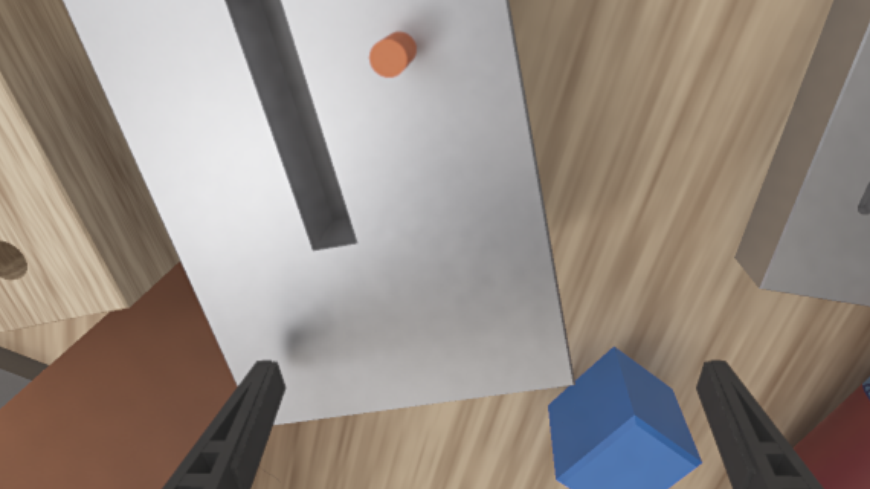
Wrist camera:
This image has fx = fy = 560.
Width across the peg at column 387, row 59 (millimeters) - 5 mm
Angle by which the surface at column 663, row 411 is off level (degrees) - 90°
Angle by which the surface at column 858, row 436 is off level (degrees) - 86°
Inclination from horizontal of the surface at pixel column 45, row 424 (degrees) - 90°
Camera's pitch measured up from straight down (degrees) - 28°
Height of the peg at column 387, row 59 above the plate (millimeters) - 10 mm
